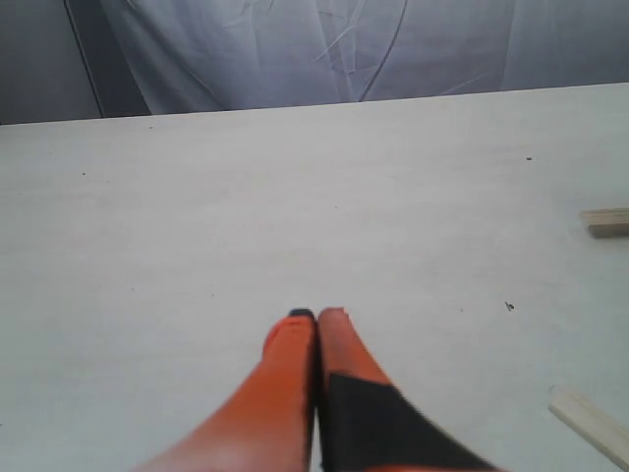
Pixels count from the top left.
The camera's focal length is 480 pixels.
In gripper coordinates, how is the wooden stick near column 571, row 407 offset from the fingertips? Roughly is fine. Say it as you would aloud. right fifteen centimetres, down thirteen centimetres and forward twelve centimetres
